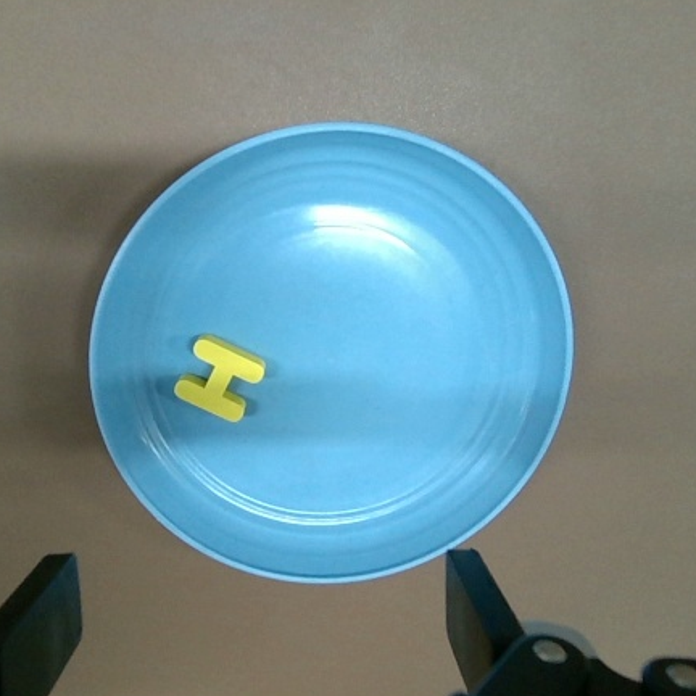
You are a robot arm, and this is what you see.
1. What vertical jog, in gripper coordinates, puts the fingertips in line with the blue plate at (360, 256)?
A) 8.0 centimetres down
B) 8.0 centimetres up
B
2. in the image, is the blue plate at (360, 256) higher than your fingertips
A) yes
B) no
A
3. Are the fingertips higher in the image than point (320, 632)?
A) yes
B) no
A
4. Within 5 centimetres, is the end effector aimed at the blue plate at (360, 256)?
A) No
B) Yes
A
